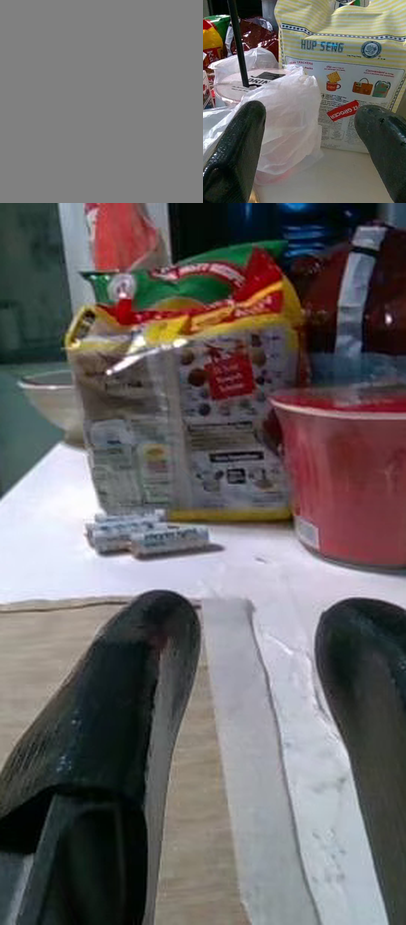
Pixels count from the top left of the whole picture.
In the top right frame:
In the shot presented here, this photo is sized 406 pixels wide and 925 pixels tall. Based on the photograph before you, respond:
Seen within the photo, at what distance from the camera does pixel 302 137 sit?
0.151 m

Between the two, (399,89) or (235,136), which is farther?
(399,89)

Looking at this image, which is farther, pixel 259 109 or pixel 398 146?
pixel 259 109

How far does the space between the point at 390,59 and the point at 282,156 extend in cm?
14.1

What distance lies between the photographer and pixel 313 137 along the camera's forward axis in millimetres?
166

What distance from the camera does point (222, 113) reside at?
125 mm

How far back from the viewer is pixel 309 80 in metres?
0.167

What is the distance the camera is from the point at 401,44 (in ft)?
0.534

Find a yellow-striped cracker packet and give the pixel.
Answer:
(349, 63)

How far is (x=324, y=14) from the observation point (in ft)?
0.649

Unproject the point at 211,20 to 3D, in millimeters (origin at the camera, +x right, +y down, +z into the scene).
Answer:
(-209, -181, 369)

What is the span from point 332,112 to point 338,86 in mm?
39

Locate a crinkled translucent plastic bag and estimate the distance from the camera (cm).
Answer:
[277, 122], 13.0 cm

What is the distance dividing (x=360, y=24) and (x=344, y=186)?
19.2 cm

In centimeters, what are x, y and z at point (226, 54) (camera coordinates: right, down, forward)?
(-16.0, -9.7, 34.3)

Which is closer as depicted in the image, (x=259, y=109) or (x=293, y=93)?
(x=259, y=109)

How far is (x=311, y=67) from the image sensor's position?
191mm

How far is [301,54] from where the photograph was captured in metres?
0.188

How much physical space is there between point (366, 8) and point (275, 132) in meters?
0.169
